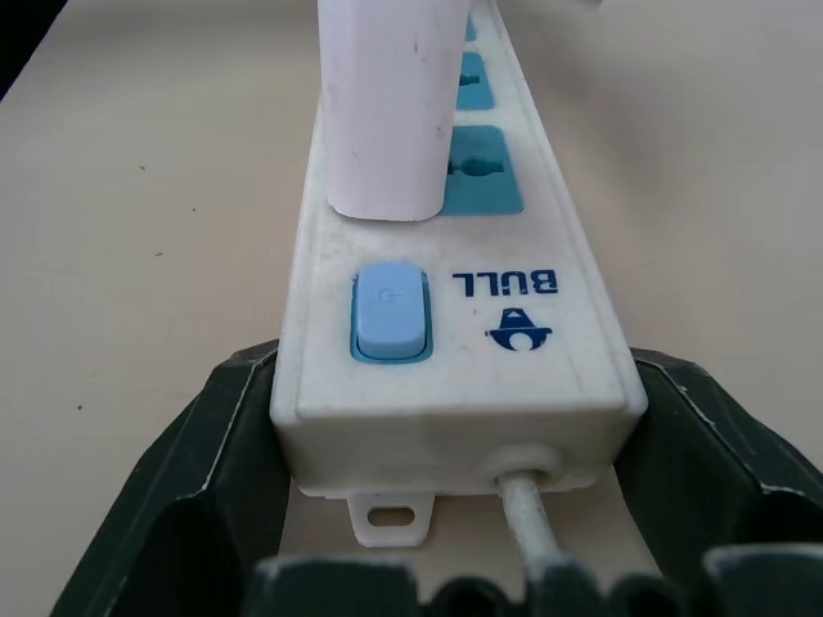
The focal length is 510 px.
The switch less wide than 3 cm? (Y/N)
Y

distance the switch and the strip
2.0 cm

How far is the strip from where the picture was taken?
8.1 cm

